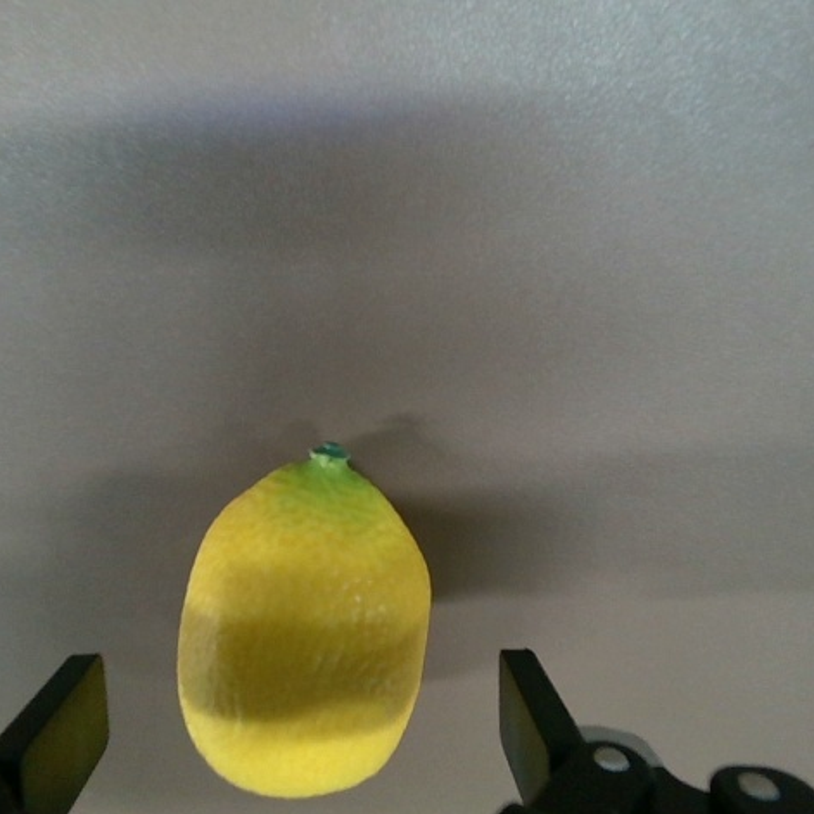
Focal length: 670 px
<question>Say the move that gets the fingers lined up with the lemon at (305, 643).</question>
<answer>0.2 cm right, 1.5 cm up</answer>
